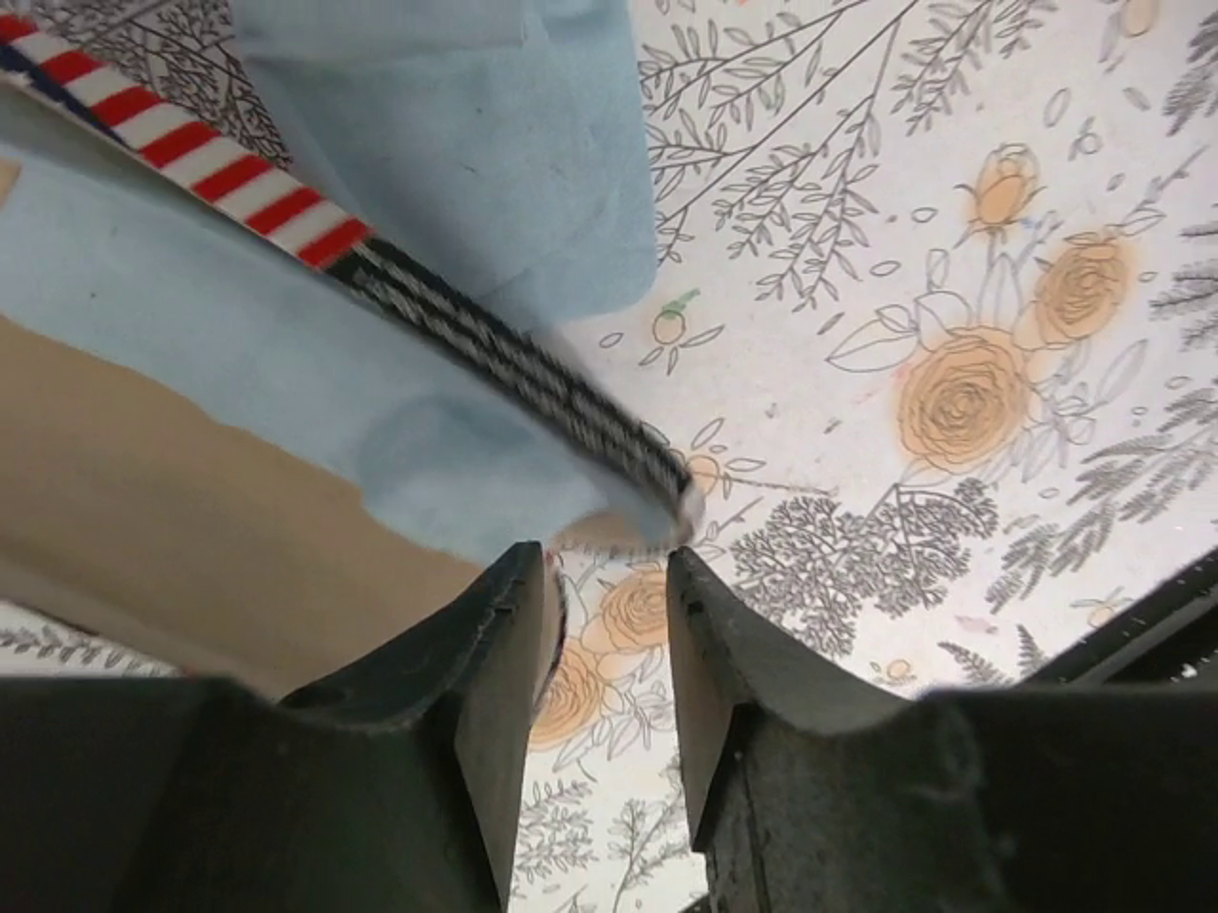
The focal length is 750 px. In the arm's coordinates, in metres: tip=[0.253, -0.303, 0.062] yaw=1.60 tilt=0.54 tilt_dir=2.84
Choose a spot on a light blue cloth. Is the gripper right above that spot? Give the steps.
Light blue cloth: pixel (111, 295)
Where the gripper would land: (569, 474)
Offset right in the image ≈ -0.097 m
Offset up in the image ≈ 0.048 m
Image right, in the arm's axes = (cos(yaw), sin(yaw)) = (cos(1.60), sin(1.60)) = (-0.029, 1.000)
Image up, in the arm's axes = (-sin(yaw), cos(yaw)) = (-1.000, -0.029)
Move = offset right × image right + offset up × image up = -0.097 × (-0.029, 1.000) + 0.048 × (-1.000, -0.029) = (-0.045, -0.098) m
New position = tip + move = (0.253, -0.303) + (-0.045, -0.098) = (0.208, -0.401) m
Length of the move = √((-0.045)² + (-0.098)²) = 0.108 m
Lined up (within 0.02 m)? 0.108 ≥ 0.02, so no
